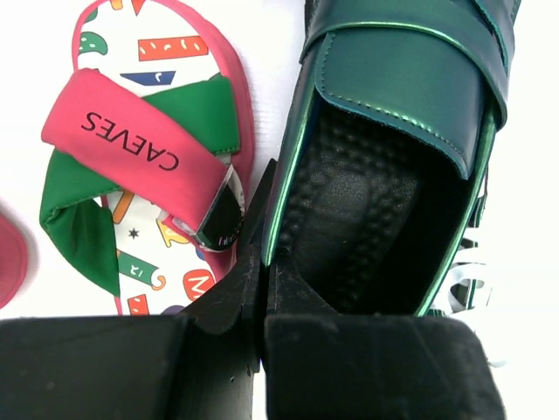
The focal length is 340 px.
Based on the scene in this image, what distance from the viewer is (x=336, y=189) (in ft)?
0.533

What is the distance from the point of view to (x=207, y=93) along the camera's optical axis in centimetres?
19.7

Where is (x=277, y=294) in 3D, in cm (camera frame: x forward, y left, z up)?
(8.9, 0.1, -2.1)

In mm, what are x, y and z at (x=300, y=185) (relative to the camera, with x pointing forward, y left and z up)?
(161, -8, 14)

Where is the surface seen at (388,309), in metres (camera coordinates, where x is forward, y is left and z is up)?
(0.147, -0.046, -0.041)

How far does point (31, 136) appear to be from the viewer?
232mm

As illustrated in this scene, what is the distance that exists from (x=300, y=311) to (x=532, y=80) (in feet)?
0.961

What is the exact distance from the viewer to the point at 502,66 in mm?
119

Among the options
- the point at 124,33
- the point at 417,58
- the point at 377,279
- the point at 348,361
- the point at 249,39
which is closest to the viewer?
the point at 348,361

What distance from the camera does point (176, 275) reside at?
222mm

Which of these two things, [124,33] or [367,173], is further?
[124,33]

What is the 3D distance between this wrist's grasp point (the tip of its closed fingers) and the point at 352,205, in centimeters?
4.7

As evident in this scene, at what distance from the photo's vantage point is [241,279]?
0.102m

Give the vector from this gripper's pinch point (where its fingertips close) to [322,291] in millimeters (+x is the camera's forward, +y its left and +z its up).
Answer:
(16, -26, -21)

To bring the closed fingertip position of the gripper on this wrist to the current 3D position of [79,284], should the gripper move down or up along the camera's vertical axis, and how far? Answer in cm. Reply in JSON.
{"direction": "down", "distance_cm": 3.6}

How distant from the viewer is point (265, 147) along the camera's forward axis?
0.820 feet

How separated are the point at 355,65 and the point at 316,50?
1.4cm

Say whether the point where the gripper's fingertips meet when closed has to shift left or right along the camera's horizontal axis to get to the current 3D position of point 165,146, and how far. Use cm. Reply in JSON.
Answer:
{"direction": "left", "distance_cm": 5.1}

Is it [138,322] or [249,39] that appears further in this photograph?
[249,39]

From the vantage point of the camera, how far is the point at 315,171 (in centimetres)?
16.1

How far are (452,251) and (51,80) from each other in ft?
0.861

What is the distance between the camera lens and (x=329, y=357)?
0.101 ft

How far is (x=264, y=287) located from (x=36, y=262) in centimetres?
22.7

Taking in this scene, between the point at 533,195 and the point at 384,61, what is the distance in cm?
25.0

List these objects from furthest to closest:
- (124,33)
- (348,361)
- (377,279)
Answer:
(124,33), (377,279), (348,361)

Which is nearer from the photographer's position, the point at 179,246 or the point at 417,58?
the point at 417,58

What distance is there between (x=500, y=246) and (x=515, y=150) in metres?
0.078
